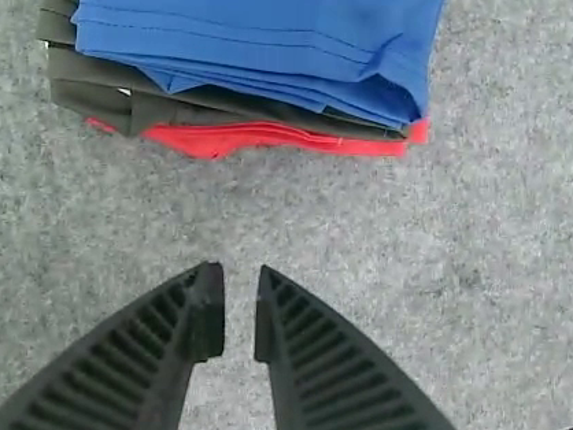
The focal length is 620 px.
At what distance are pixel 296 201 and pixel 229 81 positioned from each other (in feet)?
0.294

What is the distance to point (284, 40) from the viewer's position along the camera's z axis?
0.229m

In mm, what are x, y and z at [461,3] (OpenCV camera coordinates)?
(89, -108, 315)

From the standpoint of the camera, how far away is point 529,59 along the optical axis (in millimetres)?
331

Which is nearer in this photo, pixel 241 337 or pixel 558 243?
pixel 241 337

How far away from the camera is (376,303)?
324 millimetres

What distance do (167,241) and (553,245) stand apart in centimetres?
21.2

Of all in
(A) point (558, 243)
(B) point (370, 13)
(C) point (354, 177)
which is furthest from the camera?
(A) point (558, 243)

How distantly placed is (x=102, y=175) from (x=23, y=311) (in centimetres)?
6.8

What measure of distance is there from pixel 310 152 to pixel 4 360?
16.8cm

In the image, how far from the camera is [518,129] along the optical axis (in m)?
0.334

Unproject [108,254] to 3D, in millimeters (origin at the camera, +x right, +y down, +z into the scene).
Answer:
(-80, 18, 279)

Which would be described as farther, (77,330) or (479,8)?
(479,8)

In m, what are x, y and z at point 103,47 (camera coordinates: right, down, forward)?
(-0.067, -0.061, 0.221)

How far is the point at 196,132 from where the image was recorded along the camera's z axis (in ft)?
0.851

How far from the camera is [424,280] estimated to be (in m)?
0.330

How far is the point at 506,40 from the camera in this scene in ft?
1.067

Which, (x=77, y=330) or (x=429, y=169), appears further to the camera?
(x=429, y=169)

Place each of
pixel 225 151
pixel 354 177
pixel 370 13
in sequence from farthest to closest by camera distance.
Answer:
pixel 354 177
pixel 225 151
pixel 370 13

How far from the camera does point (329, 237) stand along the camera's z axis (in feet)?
1.022

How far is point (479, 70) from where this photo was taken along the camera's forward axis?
0.323m
